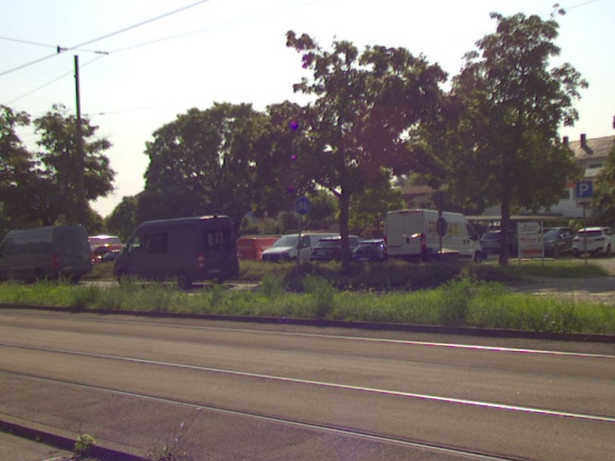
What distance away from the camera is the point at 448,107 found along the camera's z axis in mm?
24581

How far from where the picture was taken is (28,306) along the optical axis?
19.9 meters

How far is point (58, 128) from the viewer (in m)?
39.3

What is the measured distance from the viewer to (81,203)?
123ft

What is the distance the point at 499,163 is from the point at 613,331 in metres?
19.6

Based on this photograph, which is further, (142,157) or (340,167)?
(142,157)

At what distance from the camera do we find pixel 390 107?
924 inches

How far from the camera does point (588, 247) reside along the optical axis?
132ft

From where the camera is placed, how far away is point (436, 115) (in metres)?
25.8

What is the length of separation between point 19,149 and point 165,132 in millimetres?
26162

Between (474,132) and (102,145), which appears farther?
(102,145)

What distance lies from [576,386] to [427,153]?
64.6 ft

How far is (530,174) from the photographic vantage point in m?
28.9

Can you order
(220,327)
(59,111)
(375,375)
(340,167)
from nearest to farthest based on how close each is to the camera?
(375,375) < (220,327) < (340,167) < (59,111)

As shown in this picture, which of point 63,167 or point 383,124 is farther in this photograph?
point 63,167

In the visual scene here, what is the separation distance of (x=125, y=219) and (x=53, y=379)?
6744 centimetres

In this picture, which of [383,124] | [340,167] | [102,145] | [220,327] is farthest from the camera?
[102,145]

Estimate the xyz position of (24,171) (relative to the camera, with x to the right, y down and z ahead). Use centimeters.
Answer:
(-1464, -299, 3840)

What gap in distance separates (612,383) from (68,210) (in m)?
35.4

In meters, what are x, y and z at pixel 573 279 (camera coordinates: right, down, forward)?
(8.82, 1.61, 25.35)

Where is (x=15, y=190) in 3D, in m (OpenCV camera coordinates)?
(-15.75, -2.08, 39.92)

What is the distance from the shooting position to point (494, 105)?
29.0m

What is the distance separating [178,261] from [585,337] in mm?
19532
